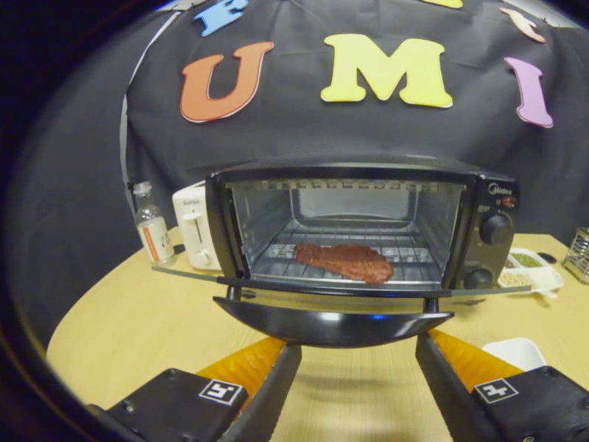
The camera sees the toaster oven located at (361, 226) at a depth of 42.8cm.
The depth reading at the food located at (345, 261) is 27.6cm.
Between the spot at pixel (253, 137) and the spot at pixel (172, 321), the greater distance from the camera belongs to the spot at pixel (253, 137).
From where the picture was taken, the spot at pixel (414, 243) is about 34.2cm away.
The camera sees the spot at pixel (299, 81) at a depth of 53.3cm.
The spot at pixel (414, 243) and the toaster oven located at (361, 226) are 11.2cm apart.
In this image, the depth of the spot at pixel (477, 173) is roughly 17.3cm.
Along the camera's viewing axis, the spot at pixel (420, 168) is 19.3cm out.
